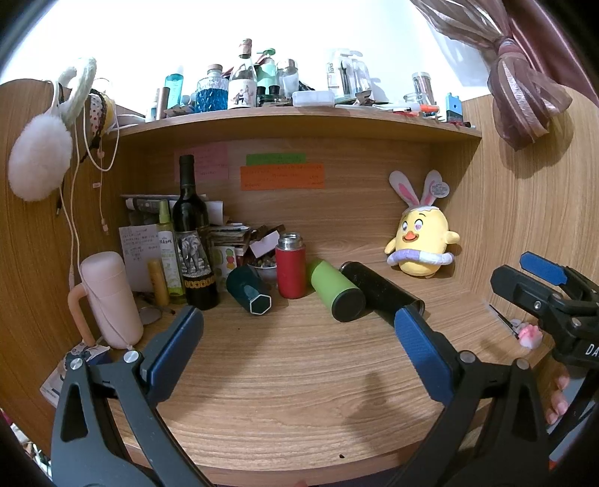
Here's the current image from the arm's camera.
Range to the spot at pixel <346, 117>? about 327 mm
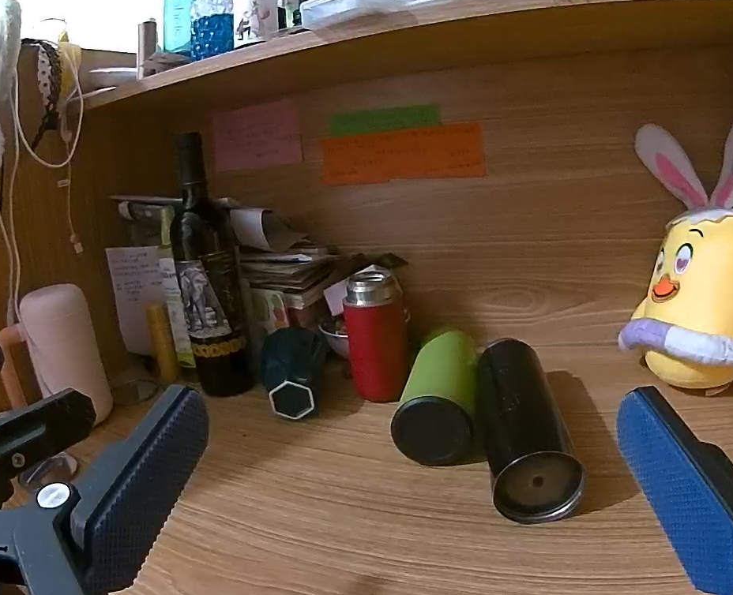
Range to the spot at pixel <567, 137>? about 497 mm
